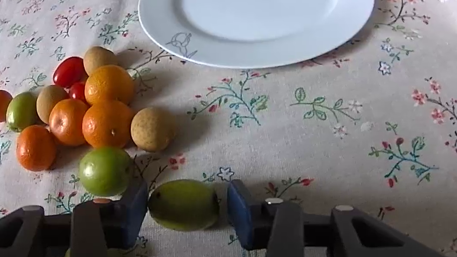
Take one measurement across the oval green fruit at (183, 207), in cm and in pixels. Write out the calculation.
Actual size ~ 2.3 cm
Edge pixels: (183, 179), (183, 231)
Size in pixels = 231 - 179 = 52 px
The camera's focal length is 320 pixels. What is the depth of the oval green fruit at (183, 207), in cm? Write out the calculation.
Distance from the camera = focal length * actual size / size in pixels = 320 * 2.3 / 52 = 14.2 cm
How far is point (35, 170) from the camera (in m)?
0.205
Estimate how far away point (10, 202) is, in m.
0.206
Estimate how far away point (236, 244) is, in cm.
15.2
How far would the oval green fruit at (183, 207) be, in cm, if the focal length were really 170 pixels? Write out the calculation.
Distance from the camera = focal length * actual size / size in pixels = 170 * 2.3 / 52 = 7.5 cm
